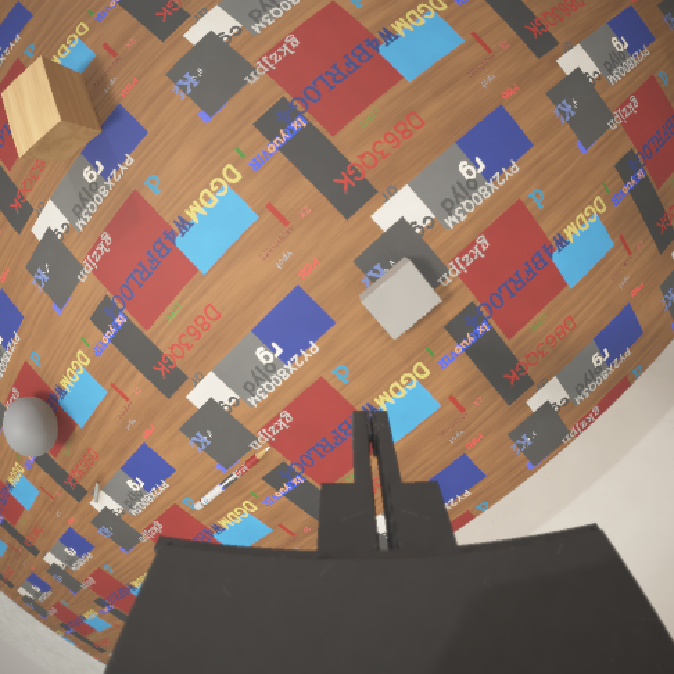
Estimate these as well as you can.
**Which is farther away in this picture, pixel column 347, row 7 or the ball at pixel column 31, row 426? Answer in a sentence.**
Of pixel column 347, row 7 and the ball at pixel column 31, row 426, the more distant from the viewpoint is the ball at pixel column 31, row 426.

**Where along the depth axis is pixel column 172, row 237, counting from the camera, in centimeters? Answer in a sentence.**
The distance between the lens and pixel column 172, row 237 is 26.6 cm.

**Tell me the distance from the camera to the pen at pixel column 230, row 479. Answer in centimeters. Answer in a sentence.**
From where the picture was taken, the pen at pixel column 230, row 479 is about 32.2 cm away.

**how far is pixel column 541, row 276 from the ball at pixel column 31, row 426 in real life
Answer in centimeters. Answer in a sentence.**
In the real scene, the ball at pixel column 31, row 426 and pixel column 541, row 276 are separated by 44.1 cm, point to point.

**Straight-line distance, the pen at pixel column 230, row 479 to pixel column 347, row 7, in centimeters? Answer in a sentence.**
A string stretched from the pen at pixel column 230, row 479 to pixel column 347, row 7 would measure 38.7 cm.

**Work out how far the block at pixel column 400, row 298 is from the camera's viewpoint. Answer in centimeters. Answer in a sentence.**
From where the picture was taken, the block at pixel column 400, row 298 is about 25.8 cm away.

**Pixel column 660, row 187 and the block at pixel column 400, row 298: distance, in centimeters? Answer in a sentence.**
Pixel column 660, row 187 and the block at pixel column 400, row 298 are 26.6 cm apart.

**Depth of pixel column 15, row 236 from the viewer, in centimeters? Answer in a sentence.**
Seen from the camera, pixel column 15, row 236 lies at a depth of 26.0 cm.

